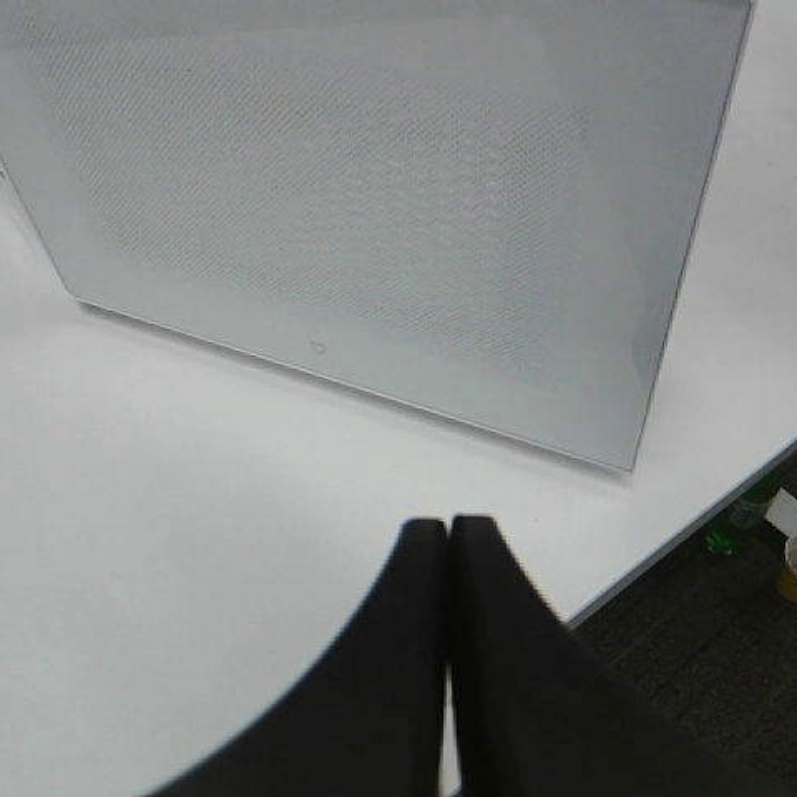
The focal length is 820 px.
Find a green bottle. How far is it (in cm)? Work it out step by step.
Location: (731, 532)
Edges: (711, 552), (780, 484)
Span in pixels = √((780 - 711)² + (552 - 484)²) = 97 px
Real span ≈ 14.4 cm
Depth = focal length × real span / span in pixels = 820 × 14.4 / 97 = 121.7 cm
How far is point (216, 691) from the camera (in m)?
0.356
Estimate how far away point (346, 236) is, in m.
0.354
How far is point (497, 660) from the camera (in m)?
0.080
